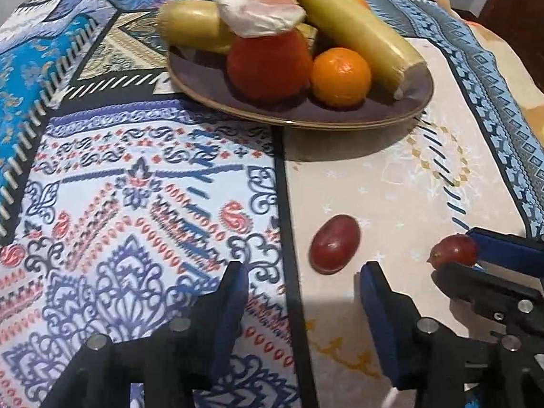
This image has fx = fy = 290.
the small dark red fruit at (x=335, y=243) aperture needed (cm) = 2
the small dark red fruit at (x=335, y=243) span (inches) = 1
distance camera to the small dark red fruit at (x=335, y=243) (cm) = 13
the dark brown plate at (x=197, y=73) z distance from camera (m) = 0.17
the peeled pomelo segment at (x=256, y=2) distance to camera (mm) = 113
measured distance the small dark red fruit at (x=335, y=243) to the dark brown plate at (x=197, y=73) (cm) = 13
